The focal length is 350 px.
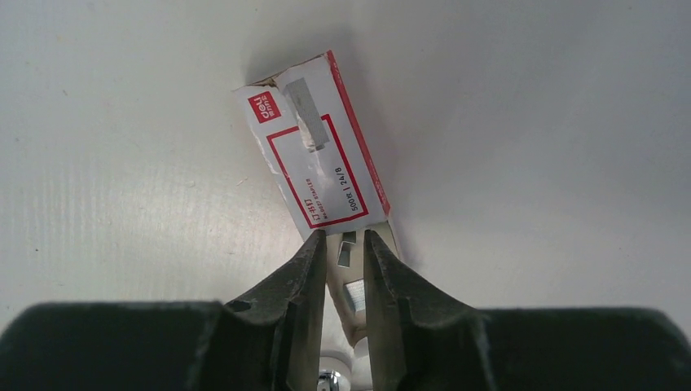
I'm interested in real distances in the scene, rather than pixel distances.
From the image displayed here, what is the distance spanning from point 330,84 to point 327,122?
1.2 centimetres

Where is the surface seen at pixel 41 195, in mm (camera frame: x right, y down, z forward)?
(-138, 0, 156)

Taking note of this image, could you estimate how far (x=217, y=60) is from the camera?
0.13 metres

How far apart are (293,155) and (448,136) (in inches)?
2.53

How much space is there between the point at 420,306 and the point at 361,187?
63mm

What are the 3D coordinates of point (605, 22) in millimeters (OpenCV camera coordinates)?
(94, -64, 127)

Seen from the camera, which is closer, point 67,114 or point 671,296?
point 67,114

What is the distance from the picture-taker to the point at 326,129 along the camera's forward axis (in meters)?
0.12

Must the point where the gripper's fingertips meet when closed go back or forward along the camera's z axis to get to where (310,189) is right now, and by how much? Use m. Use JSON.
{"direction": "back", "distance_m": 0.020}

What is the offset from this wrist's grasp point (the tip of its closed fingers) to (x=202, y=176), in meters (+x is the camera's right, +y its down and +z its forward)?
(-0.062, -0.026, 0.002)

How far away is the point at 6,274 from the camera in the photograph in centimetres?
17.2

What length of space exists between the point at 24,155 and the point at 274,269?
0.387 ft

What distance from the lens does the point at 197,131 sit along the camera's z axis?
0.14 m

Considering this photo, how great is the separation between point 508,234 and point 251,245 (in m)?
0.12

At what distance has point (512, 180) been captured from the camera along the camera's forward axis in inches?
5.89

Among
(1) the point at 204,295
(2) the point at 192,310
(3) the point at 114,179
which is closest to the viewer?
(2) the point at 192,310

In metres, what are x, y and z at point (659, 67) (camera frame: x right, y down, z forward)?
(0.119, -0.049, 0.132)

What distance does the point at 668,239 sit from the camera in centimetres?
15.9

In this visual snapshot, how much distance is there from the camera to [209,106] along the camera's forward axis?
0.14 metres

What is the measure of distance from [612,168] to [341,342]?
0.495ft

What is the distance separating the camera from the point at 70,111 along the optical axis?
142 millimetres

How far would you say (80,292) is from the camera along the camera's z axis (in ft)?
0.58

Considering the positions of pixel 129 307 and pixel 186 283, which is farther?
pixel 186 283

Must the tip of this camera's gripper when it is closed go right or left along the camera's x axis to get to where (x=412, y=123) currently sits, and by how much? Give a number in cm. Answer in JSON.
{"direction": "right", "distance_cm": 2.8}

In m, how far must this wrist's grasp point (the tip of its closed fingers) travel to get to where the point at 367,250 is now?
0.03

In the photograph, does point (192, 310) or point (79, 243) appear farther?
point (79, 243)

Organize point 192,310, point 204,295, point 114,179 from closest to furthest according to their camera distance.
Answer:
point 192,310
point 114,179
point 204,295
